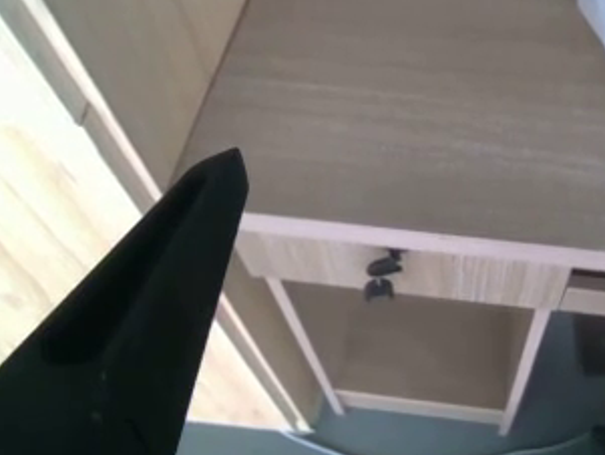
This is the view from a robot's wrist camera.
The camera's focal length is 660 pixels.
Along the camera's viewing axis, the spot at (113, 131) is 44 cm out.
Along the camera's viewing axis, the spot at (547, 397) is 103 cm out.
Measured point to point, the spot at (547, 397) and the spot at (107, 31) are 88 cm apart.
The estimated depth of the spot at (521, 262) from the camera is 49 cm.
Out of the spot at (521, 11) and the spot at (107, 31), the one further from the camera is the spot at (521, 11).
